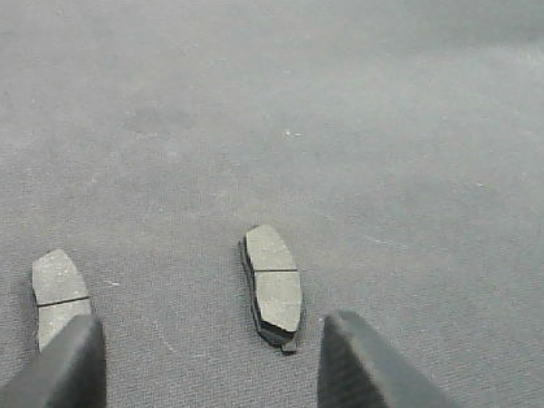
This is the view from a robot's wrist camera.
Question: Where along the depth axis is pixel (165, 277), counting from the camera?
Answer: about 44.6 cm

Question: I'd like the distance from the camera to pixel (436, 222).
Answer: about 54.8 cm

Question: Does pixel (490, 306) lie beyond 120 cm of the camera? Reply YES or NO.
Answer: NO

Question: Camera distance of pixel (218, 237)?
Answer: about 48.6 cm

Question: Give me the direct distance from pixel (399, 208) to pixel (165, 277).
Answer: about 21.6 cm

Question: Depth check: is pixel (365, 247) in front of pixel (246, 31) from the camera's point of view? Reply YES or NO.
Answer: YES

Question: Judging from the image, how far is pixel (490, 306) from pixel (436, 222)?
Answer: about 8.8 cm

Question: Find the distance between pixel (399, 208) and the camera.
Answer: about 55.2 cm

